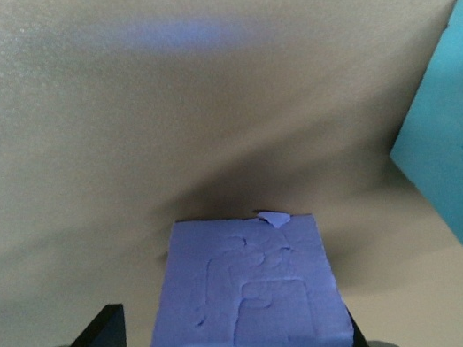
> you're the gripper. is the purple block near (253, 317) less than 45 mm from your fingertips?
No.
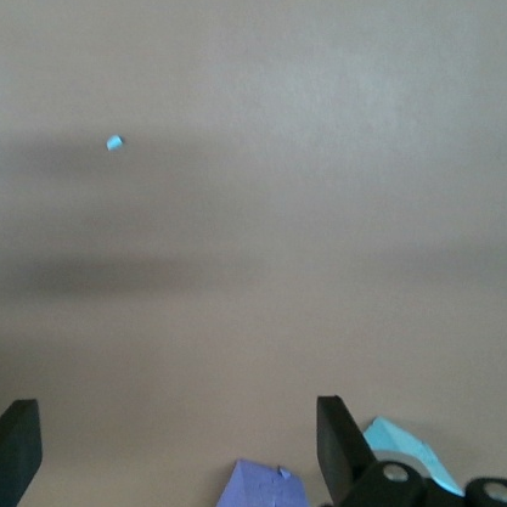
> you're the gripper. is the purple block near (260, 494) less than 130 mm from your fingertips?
No.
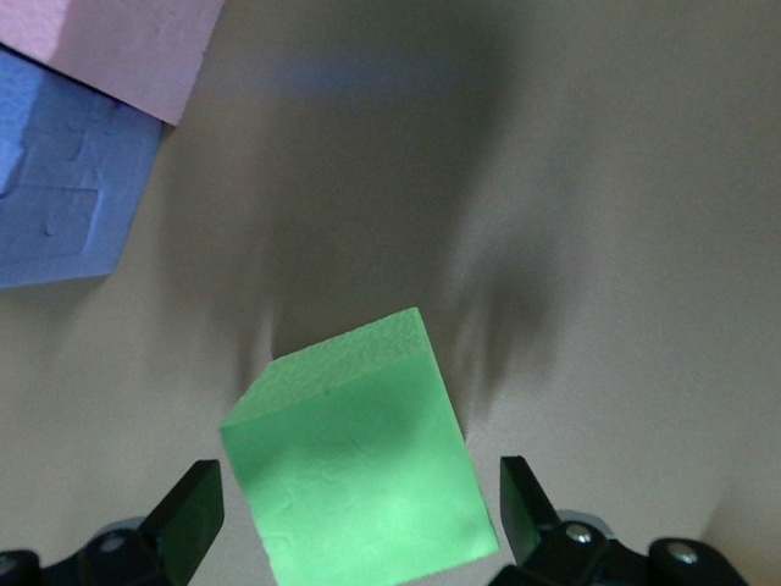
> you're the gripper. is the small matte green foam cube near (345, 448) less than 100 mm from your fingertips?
Yes.
